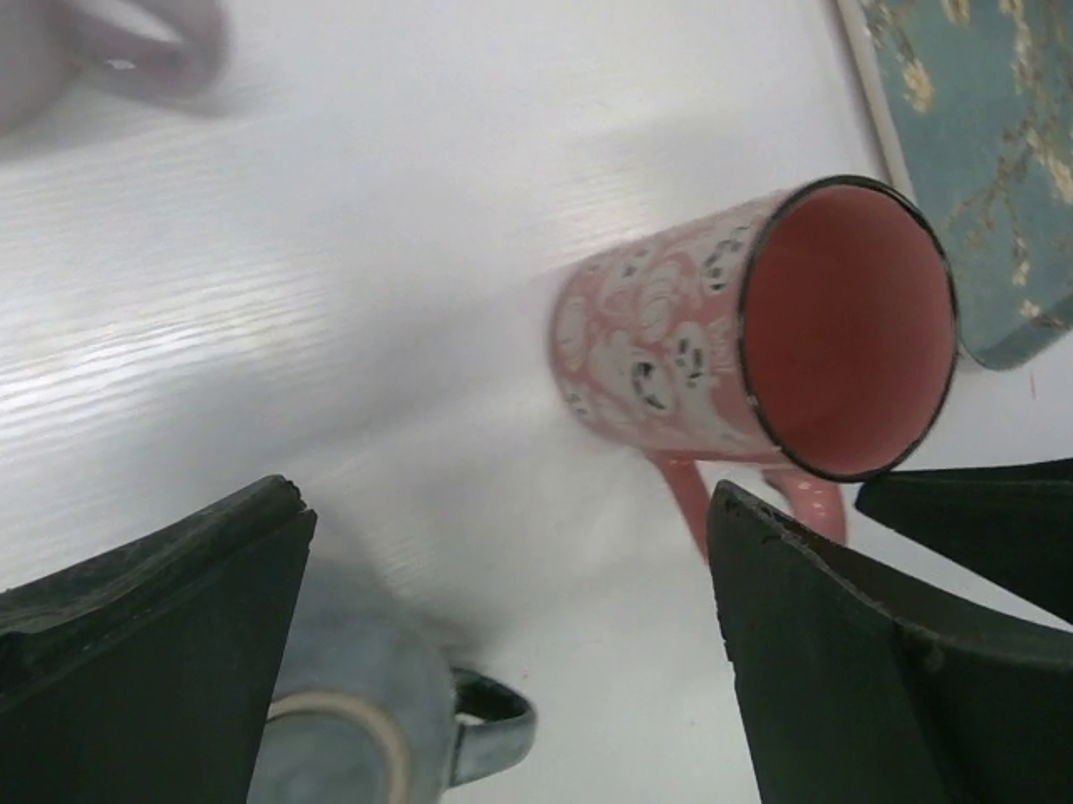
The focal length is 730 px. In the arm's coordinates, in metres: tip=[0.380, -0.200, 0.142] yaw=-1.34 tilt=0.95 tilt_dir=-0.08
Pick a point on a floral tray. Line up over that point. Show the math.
Floral tray: at (1048, 168)
Spot straight below the gripper: (377, 454)
Gap right in the picture: about 0.379 m
Gap up in the picture: about 0.154 m
Picture right, in the arm's axes = (cos(yaw), sin(yaw)) = (cos(-1.34), sin(-1.34)) = (0.229, -0.973)
Picture up, in the arm's axes = (-sin(yaw), cos(yaw)) = (0.973, 0.229)
Move = gap right * picture right + gap up * picture up = 0.379 * (0.229, -0.973) + 0.154 * (0.973, 0.229) = (0.237, -0.334) m
Goal = tip + move = (0.380, -0.200) + (0.237, -0.334) = (0.617, -0.534) m
Distance to move = sqrt(0.237^2 + (-0.334)^2) = 0.410 m
Lined up before moving (within 0.02 m)? 0.410 >= 0.02, so no
